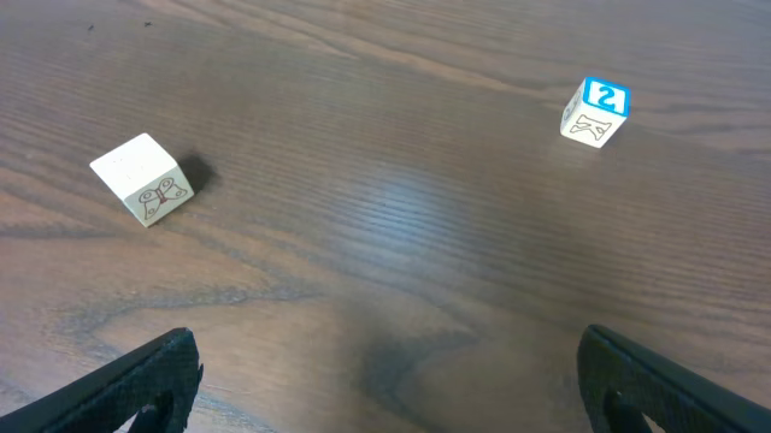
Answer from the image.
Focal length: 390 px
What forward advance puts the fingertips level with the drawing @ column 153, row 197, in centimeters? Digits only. 11.0
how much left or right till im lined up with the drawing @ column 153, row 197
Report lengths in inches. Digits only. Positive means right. -4.6
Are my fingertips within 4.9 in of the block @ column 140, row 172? No.
